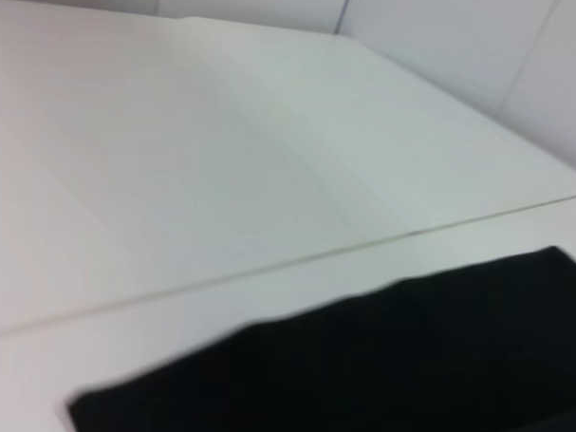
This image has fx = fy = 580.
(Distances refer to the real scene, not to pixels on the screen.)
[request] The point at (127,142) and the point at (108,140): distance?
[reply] 17 mm
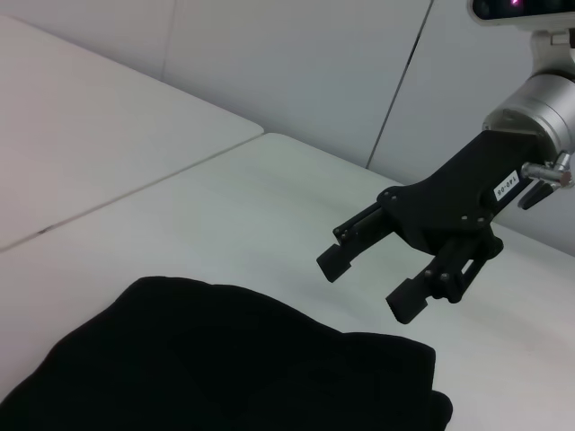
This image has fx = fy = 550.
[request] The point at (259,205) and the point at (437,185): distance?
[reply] 276 mm
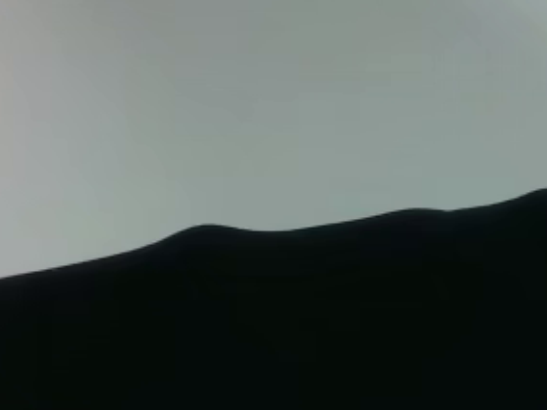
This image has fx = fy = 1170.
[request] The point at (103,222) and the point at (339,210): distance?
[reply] 100 mm
